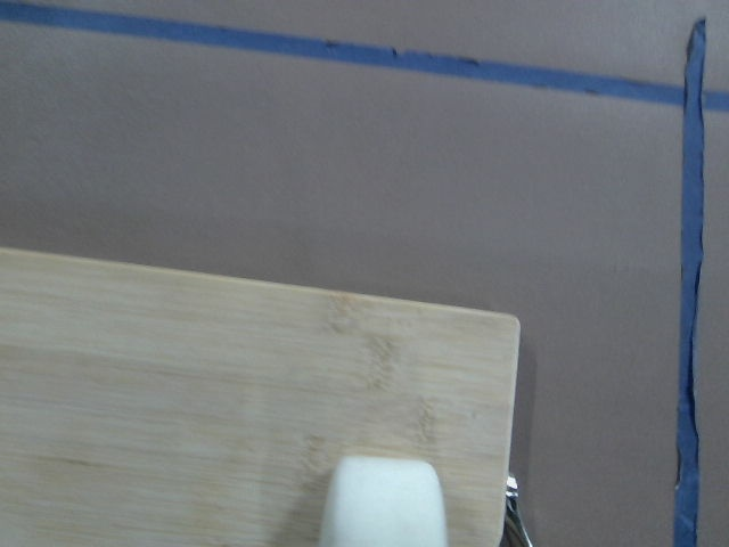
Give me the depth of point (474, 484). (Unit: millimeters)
192mm from the camera.
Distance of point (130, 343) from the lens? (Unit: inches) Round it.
8in.
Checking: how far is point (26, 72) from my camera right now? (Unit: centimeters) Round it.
23cm from the camera.
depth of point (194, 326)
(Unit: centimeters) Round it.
I'd say 20cm.
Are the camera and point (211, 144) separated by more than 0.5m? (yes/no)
no
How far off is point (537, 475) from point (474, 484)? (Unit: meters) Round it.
Straight line: 0.03m.
